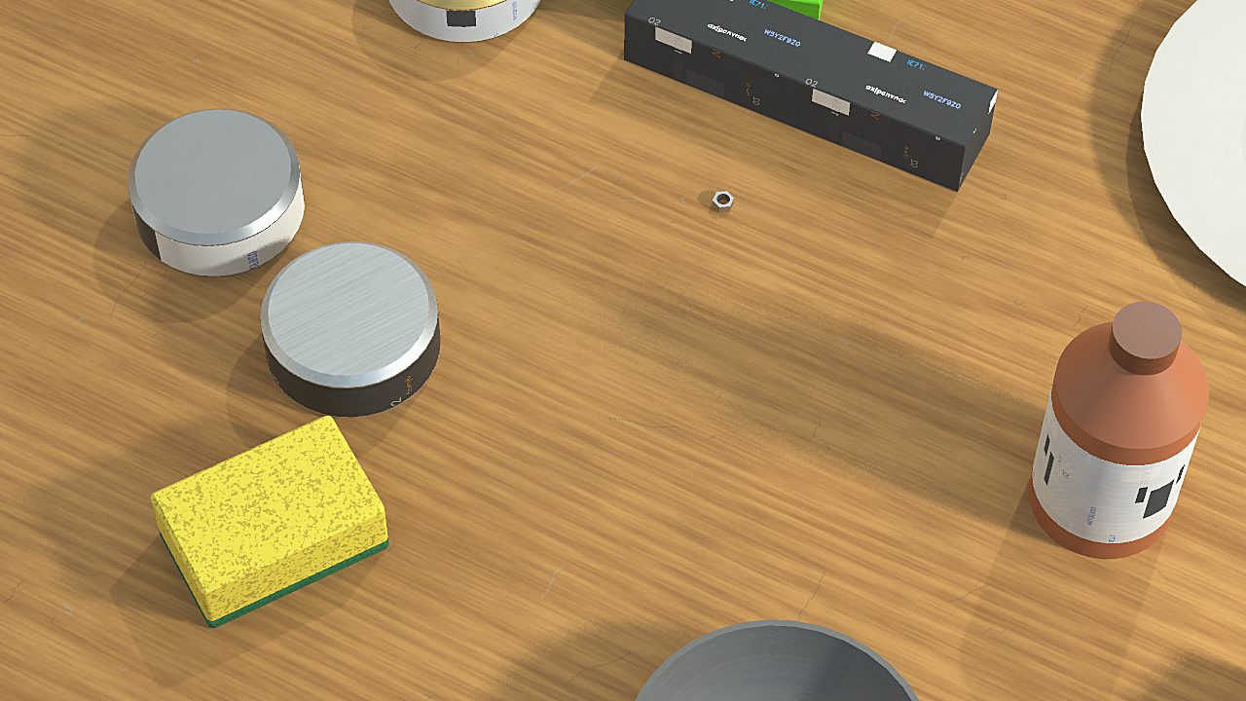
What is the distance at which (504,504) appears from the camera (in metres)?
1.351

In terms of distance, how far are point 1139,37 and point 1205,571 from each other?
1.057ft

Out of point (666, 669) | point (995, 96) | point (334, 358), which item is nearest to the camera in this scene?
point (666, 669)

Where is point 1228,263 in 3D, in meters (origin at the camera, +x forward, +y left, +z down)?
(1.409, -0.298, -0.043)

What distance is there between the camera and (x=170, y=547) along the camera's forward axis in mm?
1320

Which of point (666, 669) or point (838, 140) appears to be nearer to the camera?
point (666, 669)

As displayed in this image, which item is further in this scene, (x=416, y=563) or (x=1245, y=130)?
(x=1245, y=130)

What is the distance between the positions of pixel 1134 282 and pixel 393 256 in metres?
0.367

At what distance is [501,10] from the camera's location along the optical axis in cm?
148.8

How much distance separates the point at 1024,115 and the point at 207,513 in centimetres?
47.7

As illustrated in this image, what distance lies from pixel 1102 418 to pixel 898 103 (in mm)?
249

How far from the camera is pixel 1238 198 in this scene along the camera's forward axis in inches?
56.83

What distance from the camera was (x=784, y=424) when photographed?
137.7 centimetres

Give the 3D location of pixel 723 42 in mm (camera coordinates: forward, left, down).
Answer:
(1459, -51, -157)

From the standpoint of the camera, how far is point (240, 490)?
131.3 centimetres

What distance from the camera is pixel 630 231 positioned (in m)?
1.440

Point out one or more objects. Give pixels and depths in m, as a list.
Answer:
- sponge [271,521]: 1.304 m
- can [216,192]: 1.409 m

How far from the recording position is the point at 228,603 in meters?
1.302
